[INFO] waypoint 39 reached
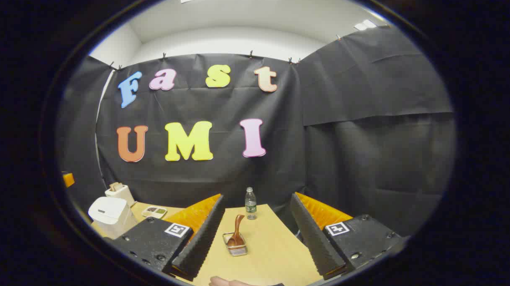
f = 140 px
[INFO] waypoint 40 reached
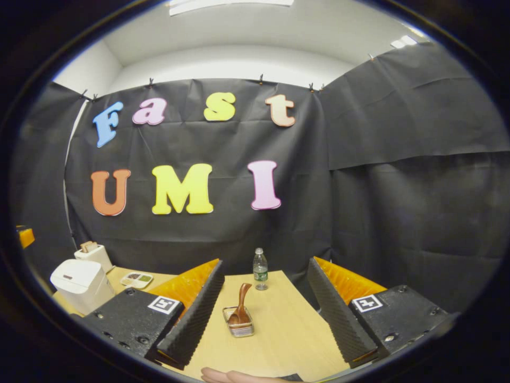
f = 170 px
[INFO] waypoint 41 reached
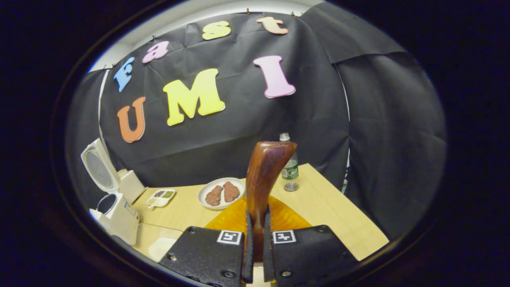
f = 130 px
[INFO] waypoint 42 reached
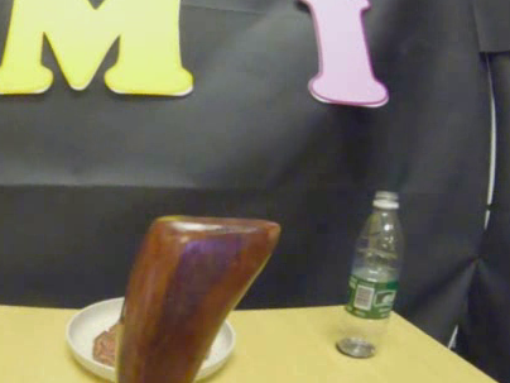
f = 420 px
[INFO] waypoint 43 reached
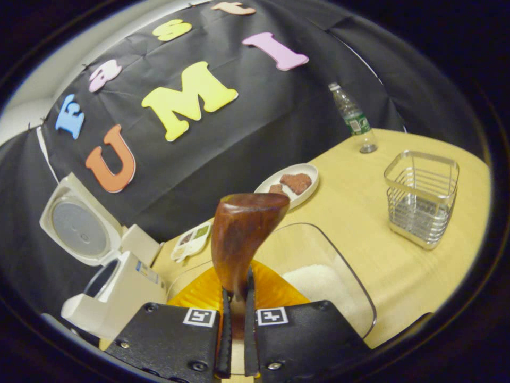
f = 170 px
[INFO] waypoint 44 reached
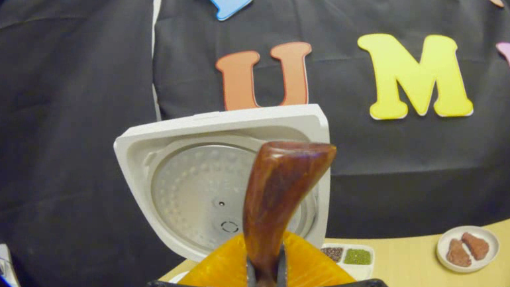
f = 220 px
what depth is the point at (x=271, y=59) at 0.588 metres
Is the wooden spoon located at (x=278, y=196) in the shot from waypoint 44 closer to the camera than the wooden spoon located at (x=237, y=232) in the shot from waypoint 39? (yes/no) yes
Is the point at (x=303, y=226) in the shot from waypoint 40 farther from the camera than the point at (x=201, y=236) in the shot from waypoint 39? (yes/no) yes
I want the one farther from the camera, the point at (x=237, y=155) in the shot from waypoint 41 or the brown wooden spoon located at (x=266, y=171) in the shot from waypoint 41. the point at (x=237, y=155) in the shot from waypoint 41
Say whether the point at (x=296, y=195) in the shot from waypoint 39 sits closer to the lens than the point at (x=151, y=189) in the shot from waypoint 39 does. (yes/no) yes
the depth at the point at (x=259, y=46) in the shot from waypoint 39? 1.020 metres
